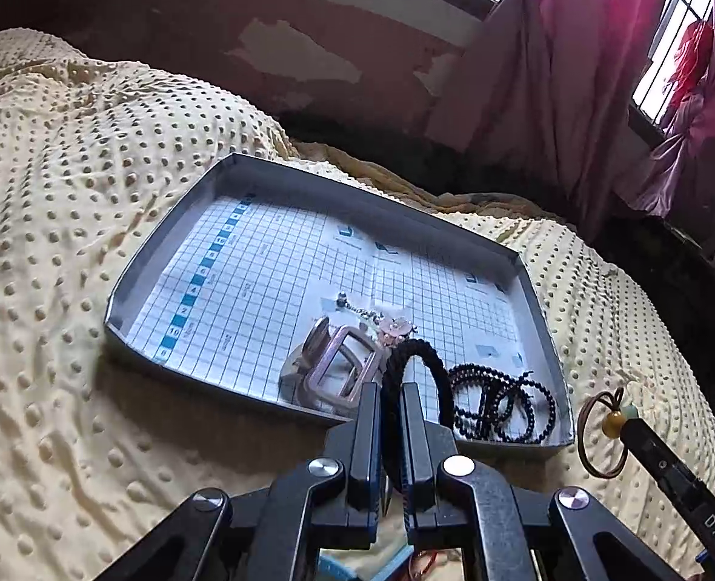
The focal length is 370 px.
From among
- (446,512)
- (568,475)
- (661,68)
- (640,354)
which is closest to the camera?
(446,512)

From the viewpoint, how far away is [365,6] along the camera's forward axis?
2.720ft

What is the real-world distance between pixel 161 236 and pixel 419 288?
236mm

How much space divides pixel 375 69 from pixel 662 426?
1.064 metres

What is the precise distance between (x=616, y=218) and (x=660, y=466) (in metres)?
1.309

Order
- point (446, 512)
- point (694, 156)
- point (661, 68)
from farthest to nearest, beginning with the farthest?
point (694, 156) → point (661, 68) → point (446, 512)

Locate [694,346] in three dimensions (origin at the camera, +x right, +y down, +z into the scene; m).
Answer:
(1.236, 0.200, 0.948)

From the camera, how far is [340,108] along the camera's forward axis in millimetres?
1010

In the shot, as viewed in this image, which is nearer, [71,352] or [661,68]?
[71,352]

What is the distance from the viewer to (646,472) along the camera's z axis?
9.76 inches

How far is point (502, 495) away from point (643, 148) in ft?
4.972

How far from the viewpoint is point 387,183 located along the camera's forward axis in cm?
82.4

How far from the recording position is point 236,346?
0.817 feet

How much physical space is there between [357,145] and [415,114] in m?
0.199

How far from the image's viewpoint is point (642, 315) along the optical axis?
0.513m

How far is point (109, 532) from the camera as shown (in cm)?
12.6

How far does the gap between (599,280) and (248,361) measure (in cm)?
54.1

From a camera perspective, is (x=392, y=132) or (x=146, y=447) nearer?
(x=146, y=447)

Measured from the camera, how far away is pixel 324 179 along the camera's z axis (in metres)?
0.377

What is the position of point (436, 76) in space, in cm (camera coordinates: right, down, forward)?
(21.9, -62.8, 94.7)

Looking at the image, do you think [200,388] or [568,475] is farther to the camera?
[568,475]

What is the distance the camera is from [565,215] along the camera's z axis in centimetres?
106.8

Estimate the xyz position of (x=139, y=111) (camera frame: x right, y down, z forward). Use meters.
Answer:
(-0.262, -0.211, 0.350)
